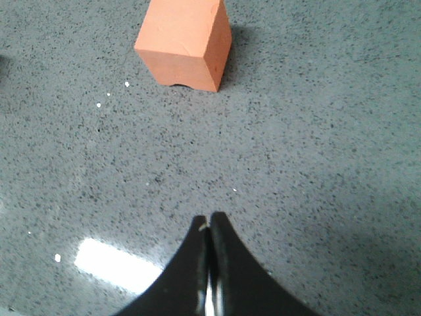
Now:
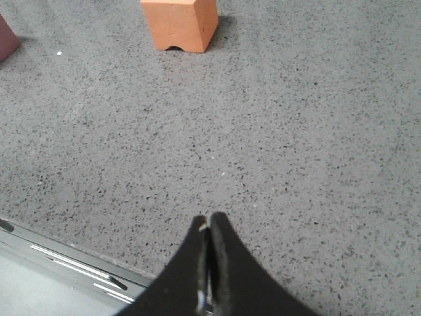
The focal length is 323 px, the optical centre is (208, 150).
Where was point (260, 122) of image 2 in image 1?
[289, 208]
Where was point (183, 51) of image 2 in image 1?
[192, 88]
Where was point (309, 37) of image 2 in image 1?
[347, 71]
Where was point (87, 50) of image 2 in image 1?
[76, 81]
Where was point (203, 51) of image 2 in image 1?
[216, 90]
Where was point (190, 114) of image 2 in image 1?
[208, 189]
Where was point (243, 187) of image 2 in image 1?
hidden
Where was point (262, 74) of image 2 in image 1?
[290, 131]
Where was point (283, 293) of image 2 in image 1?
on the gripper
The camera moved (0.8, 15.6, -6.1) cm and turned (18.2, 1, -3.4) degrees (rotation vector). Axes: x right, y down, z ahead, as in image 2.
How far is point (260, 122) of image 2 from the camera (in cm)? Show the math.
In image 1: (289, 208)
Lens distortion: small
Corrected for the turn = (289, 208) rotated by (-18.2, -1, 3.4) degrees = (285, 329)
Parallax in y = 329 − 122 = 207 px
Pixels from centre = 329 − 150 = 179 px
Depth = (focal length × move down − pixels from centre × move ahead) / parallax = (323 × 15.6 − 179 × (-6.1)) / 207 = (5038.8 − (-1091.9)) / 207 = 6130.7 / 207 = 29.6 cm
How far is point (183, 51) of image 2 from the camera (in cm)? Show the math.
In image 1: (192, 88)
Lens distortion: small
Corrected for the turn = (192, 88) rotated by (-18.2, -1, 3.4) degrees = (187, 191)
Parallax in y = 191 − 51 = 140 px
Pixels from centre = 191 − 150 = 41 px
Depth = (focal length × move down − pixels from centre × move ahead) / parallax = (323 × 15.6 − 41 × (-6.1)) / 140 = (5038.8 − (-250.1)) / 140 = 5288.9 / 140 = 37.8 cm
